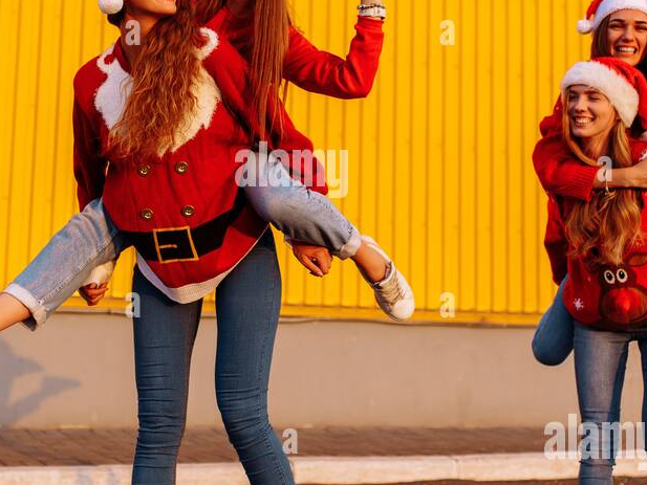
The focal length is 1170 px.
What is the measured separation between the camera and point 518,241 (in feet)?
36.4

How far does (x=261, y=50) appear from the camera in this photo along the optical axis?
3390mm

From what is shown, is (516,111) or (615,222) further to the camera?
(516,111)

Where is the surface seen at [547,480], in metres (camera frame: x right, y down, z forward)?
(1.56, 1.65, 8.21)

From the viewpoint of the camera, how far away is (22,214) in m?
9.60

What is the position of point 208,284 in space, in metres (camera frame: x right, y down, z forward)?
(-0.33, 0.12, 3.30)

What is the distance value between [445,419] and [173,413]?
7.49m

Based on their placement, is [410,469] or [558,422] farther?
[558,422]

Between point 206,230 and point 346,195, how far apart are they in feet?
23.8

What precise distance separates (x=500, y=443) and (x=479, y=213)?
2.43m

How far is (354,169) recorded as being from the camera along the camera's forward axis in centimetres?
1055

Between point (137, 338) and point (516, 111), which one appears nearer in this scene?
point (137, 338)

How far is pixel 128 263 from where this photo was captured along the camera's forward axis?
985 cm

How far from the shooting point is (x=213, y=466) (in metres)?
7.33

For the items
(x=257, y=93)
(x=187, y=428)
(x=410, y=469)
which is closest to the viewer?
(x=257, y=93)

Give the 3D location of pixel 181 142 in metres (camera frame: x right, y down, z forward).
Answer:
(-0.40, -0.28, 3.31)

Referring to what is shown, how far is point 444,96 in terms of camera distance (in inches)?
431

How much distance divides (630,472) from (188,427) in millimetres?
3499

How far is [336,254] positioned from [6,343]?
6.57 m

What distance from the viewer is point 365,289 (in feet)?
34.5

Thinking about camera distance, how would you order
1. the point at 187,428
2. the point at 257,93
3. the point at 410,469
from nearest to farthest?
the point at 257,93 < the point at 410,469 < the point at 187,428

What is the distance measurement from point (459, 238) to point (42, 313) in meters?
7.87

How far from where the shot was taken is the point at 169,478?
3.39m
